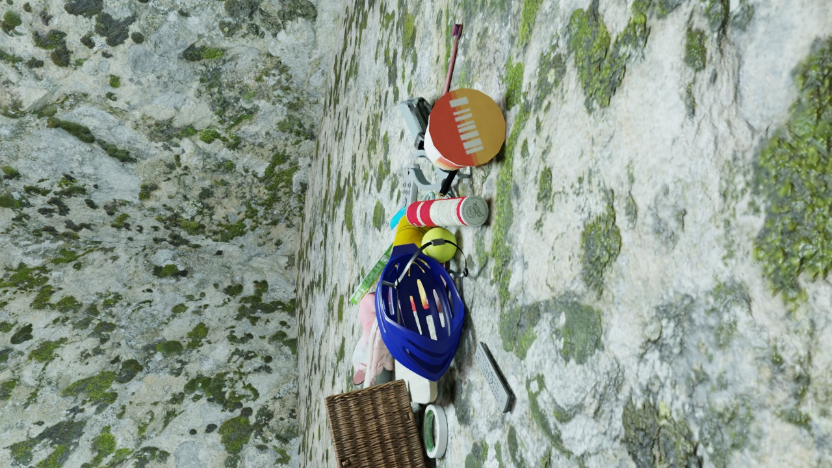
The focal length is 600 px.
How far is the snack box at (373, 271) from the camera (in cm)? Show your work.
Edge pixels: (393, 246), (350, 302)
Real size parallel to the image plane ≈ 16.9 cm
Size in pixels = sqrt((393 - 350)^2 + (302 - 246)^2) = 71 px
Depth = focal length * real size / size in pixels = 600 * 16.9 / 71 = 142.8 cm
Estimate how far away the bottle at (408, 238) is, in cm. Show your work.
Edge pixels: (408, 220), (392, 256)
Real size parallel to the image plane ≈ 7.9 cm
Size in pixels = sqrt((408 - 392)^2 + (256 - 220)^2) = 39 px
Depth = focal length * real size / size in pixels = 600 * 7.9 / 39 = 121.5 cm
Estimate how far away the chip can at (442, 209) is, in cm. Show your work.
Edge pixels: (405, 211), (489, 211)
Real size parallel to the image plane ≈ 14.8 cm
Size in pixels = 489 - 405 = 84 px
Depth = focal length * real size / size in pixels = 600 * 14.8 / 84 = 105.7 cm
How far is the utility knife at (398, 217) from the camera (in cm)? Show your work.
Edge pixels: (406, 206), (389, 227)
Real size parallel to the image plane ≈ 6.3 cm
Size in pixels = sqrt((406 - 389)^2 + (227 - 206)^2) = 27 px
Depth = focal length * real size / size in pixels = 600 * 6.3 / 27 = 140.0 cm
